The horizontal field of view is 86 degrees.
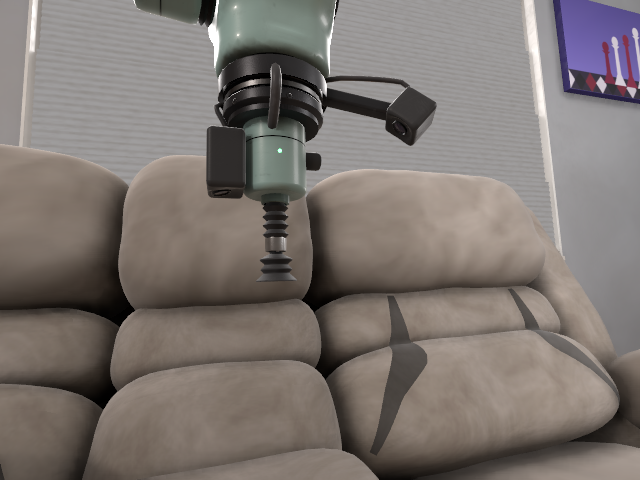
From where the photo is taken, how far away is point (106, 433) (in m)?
0.372

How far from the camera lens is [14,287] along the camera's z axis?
44.3 centimetres

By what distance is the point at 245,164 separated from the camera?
0.199 meters

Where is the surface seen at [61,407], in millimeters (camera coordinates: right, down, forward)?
(-306, 198, 407)

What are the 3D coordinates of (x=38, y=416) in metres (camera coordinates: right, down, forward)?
(-0.318, 0.200, 0.388)

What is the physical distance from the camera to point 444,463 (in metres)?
0.470

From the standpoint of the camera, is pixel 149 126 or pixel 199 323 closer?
pixel 199 323

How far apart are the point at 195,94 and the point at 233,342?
0.846 m

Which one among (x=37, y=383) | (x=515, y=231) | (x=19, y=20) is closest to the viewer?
(x=37, y=383)

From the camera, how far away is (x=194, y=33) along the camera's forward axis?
106.5 cm

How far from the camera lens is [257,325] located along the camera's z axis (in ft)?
1.587

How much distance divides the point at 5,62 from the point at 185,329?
94.5cm

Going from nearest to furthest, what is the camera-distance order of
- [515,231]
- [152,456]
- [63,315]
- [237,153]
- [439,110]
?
[237,153], [152,456], [63,315], [515,231], [439,110]

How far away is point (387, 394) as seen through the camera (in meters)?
0.481

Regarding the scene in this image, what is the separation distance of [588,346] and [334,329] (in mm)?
539

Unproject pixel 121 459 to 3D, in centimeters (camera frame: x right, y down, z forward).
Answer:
(-20.2, 22.4, 35.0)

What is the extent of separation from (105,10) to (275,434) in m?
1.221

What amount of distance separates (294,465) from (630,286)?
5.489 ft

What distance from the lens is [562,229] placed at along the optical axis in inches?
52.62

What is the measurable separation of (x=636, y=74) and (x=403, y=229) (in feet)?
5.623

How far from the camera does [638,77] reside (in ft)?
5.004

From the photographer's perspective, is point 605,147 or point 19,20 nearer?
point 19,20

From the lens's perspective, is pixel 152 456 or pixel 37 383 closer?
pixel 152 456
